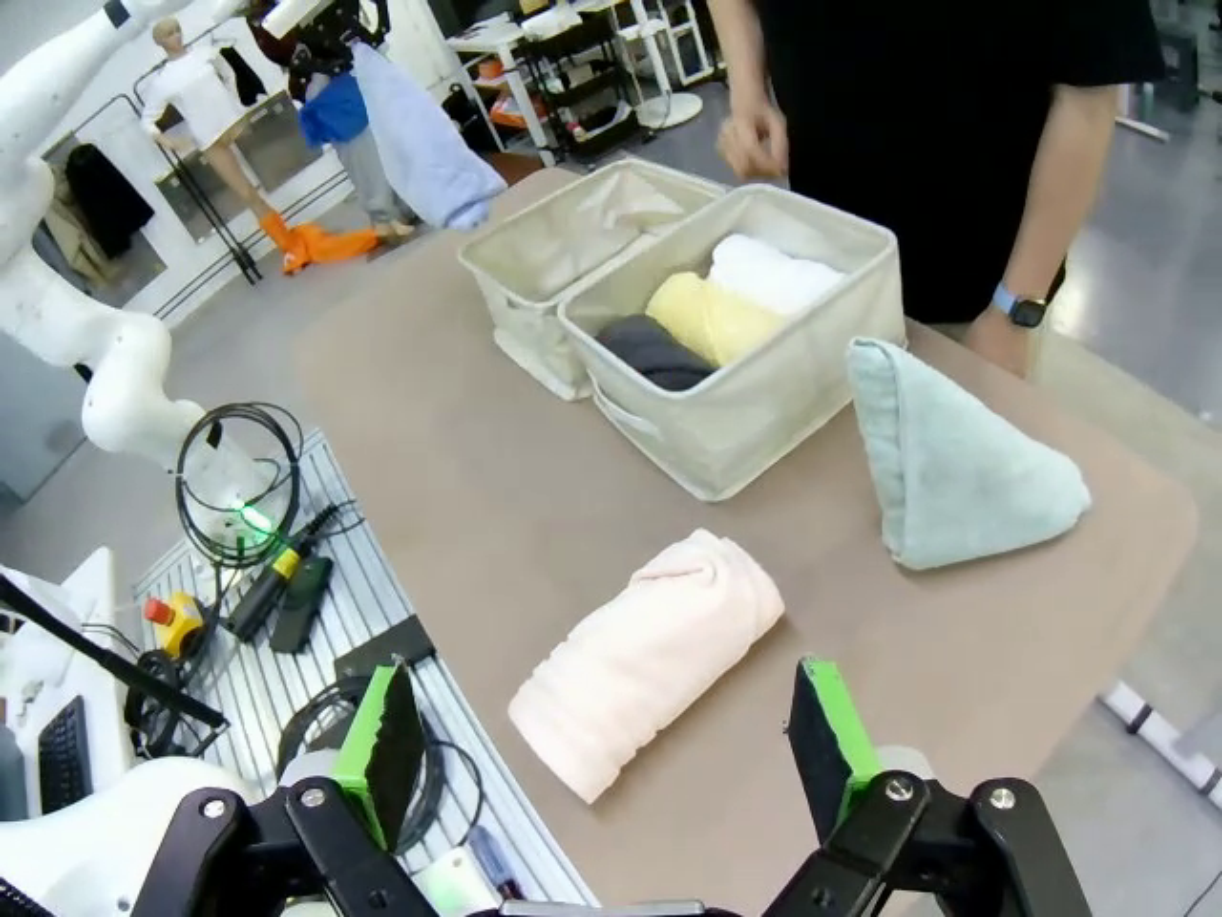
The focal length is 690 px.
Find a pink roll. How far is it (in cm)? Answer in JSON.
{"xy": [650, 656], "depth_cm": 47.2}
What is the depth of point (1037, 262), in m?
0.585
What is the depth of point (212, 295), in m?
3.889
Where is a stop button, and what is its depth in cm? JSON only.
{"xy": [176, 623], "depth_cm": 88.7}
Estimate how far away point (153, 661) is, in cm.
87.8
